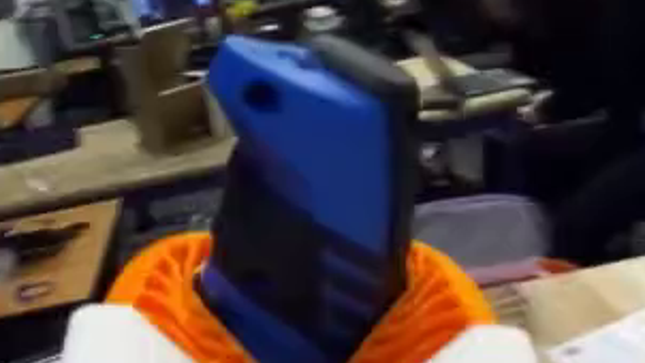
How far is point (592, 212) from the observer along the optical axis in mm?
2203

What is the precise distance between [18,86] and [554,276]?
3367 mm

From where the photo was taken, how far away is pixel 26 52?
448.8 cm

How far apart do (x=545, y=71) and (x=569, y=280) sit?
59.88 inches

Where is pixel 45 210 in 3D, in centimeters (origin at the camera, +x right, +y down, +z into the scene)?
(-71.8, 7.5, 199.2)

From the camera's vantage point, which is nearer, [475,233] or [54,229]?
[475,233]

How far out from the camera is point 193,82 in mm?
2368

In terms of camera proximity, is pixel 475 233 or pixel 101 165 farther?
pixel 101 165

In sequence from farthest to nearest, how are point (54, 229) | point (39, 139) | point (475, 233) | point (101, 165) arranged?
point (39, 139), point (101, 165), point (54, 229), point (475, 233)

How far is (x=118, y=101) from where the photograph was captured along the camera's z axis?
3.813m

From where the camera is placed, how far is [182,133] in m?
2.354

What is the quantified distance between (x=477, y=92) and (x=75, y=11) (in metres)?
2.384

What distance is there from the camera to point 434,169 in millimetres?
3055

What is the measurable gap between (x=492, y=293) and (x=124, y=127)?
6.663 feet

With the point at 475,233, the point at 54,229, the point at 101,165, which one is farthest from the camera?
the point at 101,165

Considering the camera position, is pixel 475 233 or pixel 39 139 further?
pixel 39 139

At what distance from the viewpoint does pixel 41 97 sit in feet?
12.418

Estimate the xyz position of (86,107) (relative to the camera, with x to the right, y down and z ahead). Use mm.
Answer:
(-1181, -369, 3851)

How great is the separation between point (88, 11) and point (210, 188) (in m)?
2.174

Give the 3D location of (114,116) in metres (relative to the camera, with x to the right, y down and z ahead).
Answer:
(-0.993, -0.311, 3.676)

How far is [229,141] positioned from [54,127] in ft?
2.567

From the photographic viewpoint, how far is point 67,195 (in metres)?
2.020

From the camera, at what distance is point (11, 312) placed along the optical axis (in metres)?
1.333
